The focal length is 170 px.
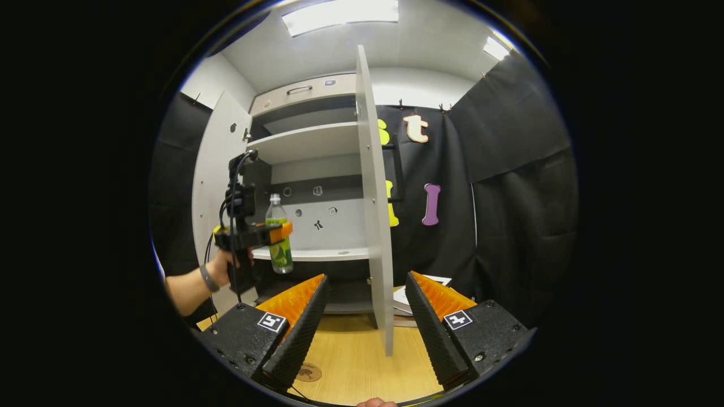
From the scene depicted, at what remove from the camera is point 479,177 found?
837 mm

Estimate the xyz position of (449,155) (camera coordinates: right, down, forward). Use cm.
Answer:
(57.3, -45.9, 94.5)

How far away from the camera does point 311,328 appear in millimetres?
86

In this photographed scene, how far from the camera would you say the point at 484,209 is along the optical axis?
2.765 ft

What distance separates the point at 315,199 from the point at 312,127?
1.466 ft

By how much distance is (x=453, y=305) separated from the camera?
0.279 feet

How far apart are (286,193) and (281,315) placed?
89.9 cm

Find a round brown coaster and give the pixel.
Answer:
(308, 372)

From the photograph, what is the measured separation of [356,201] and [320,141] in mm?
383

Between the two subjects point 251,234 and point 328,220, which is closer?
point 251,234

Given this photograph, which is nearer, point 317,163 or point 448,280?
point 448,280

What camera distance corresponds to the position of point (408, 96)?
0.98 metres

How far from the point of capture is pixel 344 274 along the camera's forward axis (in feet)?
2.82

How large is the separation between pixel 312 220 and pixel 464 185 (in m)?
0.96

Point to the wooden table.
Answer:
(351, 362)

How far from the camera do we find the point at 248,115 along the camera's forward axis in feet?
1.56

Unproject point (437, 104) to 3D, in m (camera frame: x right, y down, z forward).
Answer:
(0.621, -1.054, 0.978)

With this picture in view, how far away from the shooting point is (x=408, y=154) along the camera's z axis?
0.94 m

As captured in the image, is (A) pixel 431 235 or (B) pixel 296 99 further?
(A) pixel 431 235
